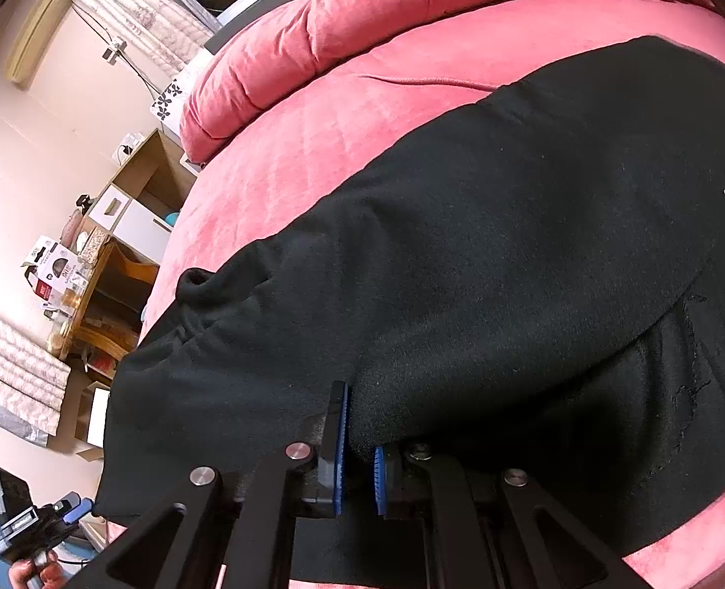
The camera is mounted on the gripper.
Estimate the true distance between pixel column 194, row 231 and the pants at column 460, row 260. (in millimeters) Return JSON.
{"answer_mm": 468}
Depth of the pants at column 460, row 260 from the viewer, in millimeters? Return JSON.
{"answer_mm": 113}
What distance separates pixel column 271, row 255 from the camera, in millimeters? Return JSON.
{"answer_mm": 183}
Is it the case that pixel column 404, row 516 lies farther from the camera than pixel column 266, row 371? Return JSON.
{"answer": false}
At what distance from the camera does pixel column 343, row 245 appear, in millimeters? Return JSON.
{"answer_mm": 149}
